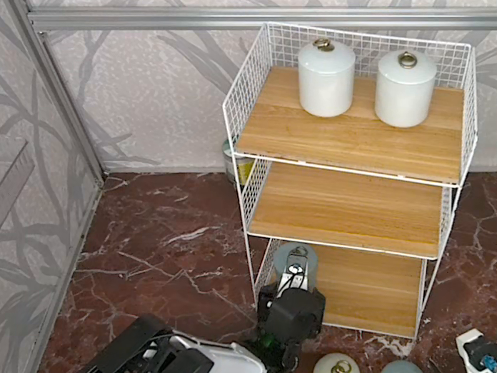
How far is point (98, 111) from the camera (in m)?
1.13
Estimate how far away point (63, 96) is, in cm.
107.1
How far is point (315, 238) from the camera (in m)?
0.80
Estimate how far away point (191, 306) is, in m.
1.02
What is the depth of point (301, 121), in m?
0.72
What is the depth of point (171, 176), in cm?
123.5
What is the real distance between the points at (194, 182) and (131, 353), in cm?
74.4
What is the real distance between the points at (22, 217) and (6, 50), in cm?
30.1
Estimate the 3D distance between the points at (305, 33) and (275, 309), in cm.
39.5
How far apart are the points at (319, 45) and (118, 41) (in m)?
0.53
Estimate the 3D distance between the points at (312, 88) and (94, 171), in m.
0.75
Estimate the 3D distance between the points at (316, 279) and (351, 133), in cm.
40.4
